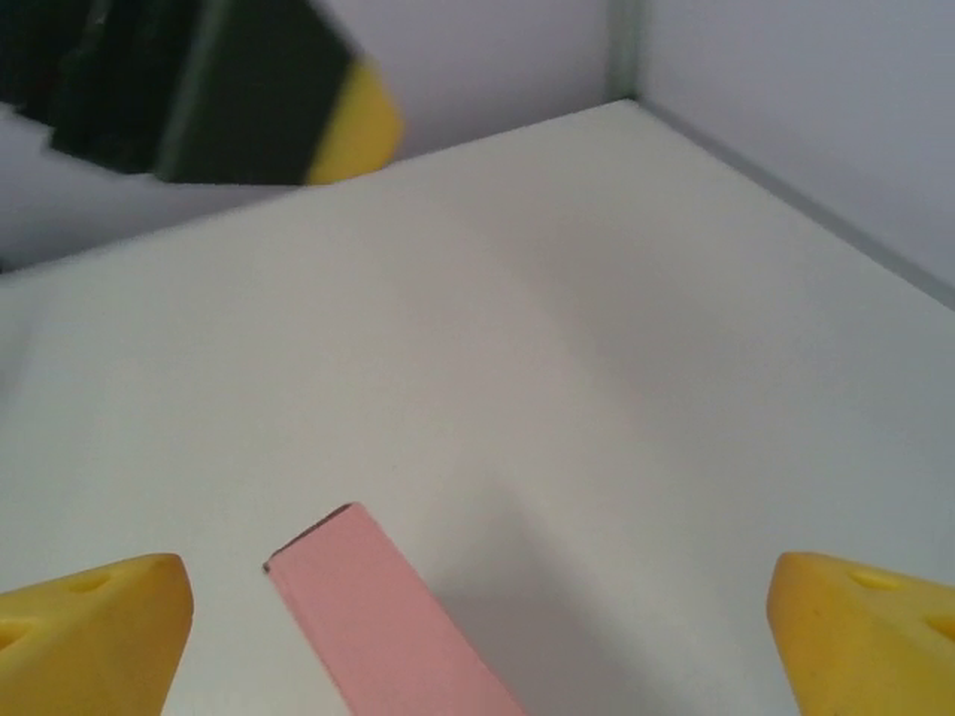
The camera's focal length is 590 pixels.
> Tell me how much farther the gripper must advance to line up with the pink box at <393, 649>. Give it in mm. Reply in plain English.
About 55 millimetres, forward only.
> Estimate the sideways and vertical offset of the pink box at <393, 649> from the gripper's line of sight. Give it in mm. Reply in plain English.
Approximately 28 millimetres left and 89 millimetres down.
